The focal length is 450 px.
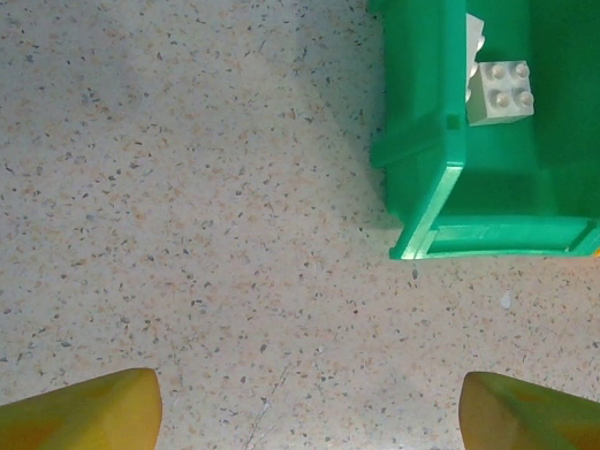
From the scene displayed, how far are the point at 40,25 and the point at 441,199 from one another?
20.7cm

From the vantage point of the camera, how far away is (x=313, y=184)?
0.805 feet

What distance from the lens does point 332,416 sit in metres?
0.240

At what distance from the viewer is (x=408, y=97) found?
0.222 meters

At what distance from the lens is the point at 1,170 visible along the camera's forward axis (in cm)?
20.9

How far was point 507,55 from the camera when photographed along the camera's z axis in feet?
0.901

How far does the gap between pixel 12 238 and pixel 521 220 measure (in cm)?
24.6

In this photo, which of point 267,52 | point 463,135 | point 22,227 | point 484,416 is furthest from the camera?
point 267,52

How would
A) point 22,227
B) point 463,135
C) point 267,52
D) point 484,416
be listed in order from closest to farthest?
1. point 484,416
2. point 463,135
3. point 22,227
4. point 267,52

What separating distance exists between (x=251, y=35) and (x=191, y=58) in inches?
1.38

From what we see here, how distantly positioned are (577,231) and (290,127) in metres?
0.161

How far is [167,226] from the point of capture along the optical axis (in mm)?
226

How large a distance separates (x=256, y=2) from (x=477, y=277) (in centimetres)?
20.1

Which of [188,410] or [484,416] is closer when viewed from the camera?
[484,416]

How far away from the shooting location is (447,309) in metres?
0.260

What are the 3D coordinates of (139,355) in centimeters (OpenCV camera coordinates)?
(-7.8, 6.4, 21.9)

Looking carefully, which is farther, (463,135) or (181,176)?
(181,176)

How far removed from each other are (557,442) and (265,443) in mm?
196

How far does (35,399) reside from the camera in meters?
0.075

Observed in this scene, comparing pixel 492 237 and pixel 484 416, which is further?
pixel 492 237

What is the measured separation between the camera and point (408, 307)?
25.5 centimetres

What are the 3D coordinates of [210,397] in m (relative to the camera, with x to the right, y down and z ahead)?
(-0.045, 0.088, 0.226)

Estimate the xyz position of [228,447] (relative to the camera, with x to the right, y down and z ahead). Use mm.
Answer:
(-36, 113, 226)
